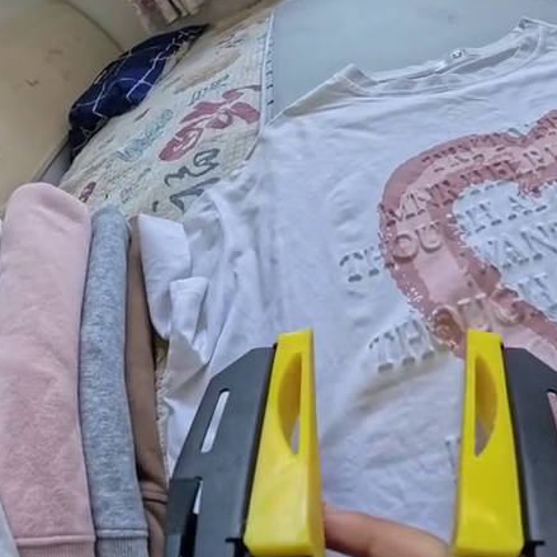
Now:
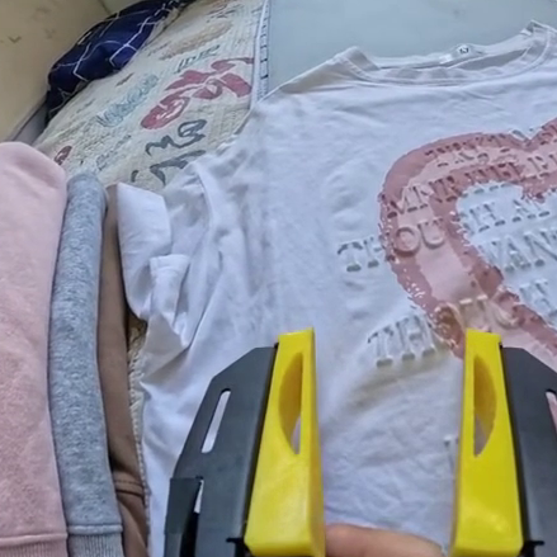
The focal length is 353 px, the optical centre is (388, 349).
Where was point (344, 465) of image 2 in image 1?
[349, 467]
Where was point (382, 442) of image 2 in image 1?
[385, 444]
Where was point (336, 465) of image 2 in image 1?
[342, 467]
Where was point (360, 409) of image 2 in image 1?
[364, 413]
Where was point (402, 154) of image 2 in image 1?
[400, 163]
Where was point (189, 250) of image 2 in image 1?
[207, 272]
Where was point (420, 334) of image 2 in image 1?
[419, 337]
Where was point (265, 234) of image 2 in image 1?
[274, 252]
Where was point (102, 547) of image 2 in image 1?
[128, 550]
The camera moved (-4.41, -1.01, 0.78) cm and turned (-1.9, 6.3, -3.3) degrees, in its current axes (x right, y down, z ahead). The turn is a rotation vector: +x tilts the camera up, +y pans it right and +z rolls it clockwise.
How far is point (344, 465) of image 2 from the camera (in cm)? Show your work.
In image 1: (349, 467)
Lens distortion: small
Corrected for the turn = (349, 467) rotated by (1.9, -6.3, 3.3) degrees = (303, 453)
Parallax in x = 303 − 344 = -41 px
Pixels from centre = 303 − 388 = -85 px
Depth = (focal length × move right − pixels from centre × move ahead) ÷ parallax = (353 × (-4.41) − (-85) × 0.78) ÷ (-41) = (-1556.73 − (-66.3)) ÷ (-41) = -1490.43 ÷ (-41) = 36.4 cm
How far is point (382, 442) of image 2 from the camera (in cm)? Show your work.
In image 1: (385, 444)
Lens distortion: small
Corrected for the turn = (385, 444) rotated by (1.9, -6.3, 3.3) degrees = (341, 431)
Parallax in x = 341 − 382 = -41 px
Pixels from centre = 341 − 388 = -47 px
Depth = (focal length × move right − pixels from centre × move ahead) ÷ parallax = (353 × (-4.41) − (-47) × 0.78) ÷ (-41) = (-1556.73 − (-36.66)) ÷ (-41) = -1520.07 ÷ (-41) = 37.1 cm
